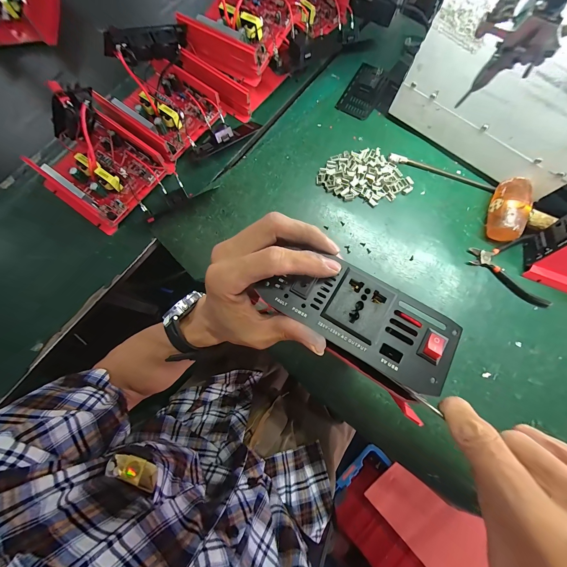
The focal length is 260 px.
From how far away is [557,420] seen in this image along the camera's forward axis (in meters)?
0.404

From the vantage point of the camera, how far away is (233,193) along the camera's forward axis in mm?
476

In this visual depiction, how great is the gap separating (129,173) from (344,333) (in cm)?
46.5

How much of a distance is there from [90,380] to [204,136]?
0.440m

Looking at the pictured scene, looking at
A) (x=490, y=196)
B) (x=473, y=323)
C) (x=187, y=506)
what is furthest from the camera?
(x=490, y=196)

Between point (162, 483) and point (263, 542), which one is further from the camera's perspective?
point (263, 542)

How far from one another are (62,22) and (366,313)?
2.749ft

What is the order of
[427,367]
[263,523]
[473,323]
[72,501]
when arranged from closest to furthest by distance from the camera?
[427,367] < [72,501] < [263,523] < [473,323]

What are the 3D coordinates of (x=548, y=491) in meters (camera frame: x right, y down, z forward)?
(0.120, 0.094, 0.118)

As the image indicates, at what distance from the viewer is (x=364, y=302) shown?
18.4 centimetres

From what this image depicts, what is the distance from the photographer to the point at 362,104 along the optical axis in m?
0.529

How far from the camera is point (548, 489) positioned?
11.9 cm

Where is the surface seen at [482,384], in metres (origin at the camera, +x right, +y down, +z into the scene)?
(0.314, 0.159, 0.414)

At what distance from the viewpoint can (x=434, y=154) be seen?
516mm

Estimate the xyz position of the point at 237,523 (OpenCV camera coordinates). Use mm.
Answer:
(-47, 246, 268)

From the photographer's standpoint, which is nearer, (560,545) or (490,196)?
(560,545)

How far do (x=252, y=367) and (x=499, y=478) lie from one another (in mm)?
439

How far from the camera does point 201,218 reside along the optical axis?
464mm

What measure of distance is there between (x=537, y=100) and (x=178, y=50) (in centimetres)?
57.3

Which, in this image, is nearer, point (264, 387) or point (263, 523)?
point (263, 523)

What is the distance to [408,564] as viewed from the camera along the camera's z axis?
80.9 centimetres

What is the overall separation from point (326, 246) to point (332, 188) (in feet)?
1.066

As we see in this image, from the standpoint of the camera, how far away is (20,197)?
482mm
